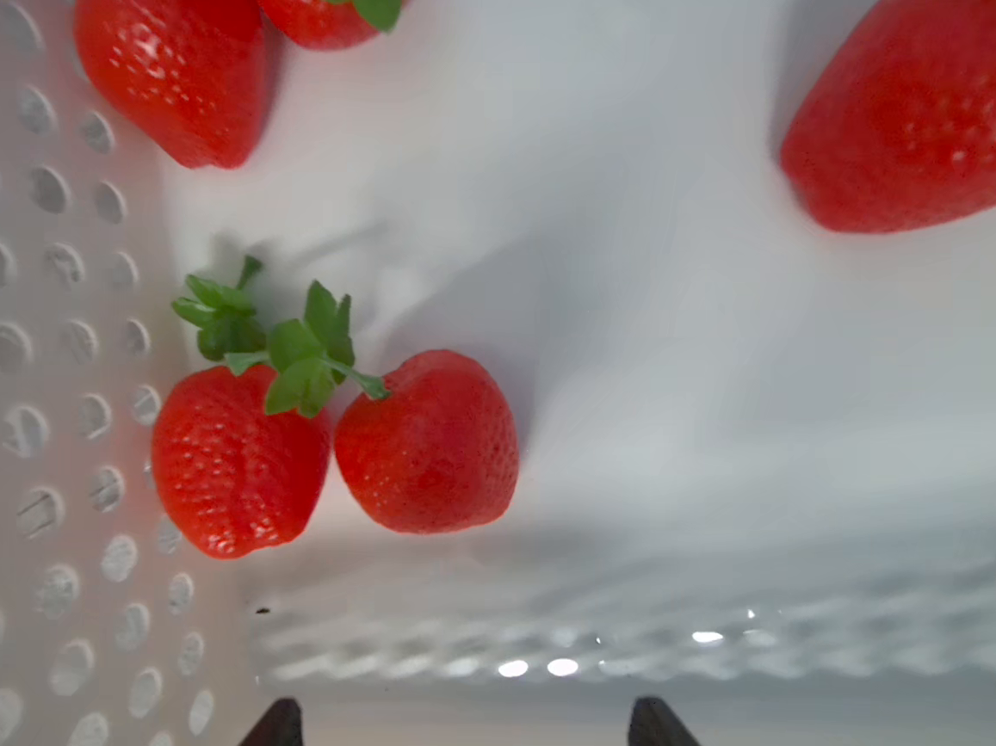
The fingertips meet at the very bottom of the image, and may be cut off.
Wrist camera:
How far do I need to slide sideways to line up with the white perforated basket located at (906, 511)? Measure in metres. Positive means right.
0.098
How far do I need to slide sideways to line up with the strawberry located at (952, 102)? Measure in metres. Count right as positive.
0.077
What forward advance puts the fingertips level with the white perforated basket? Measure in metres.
0.045
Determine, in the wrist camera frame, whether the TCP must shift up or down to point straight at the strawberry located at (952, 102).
up
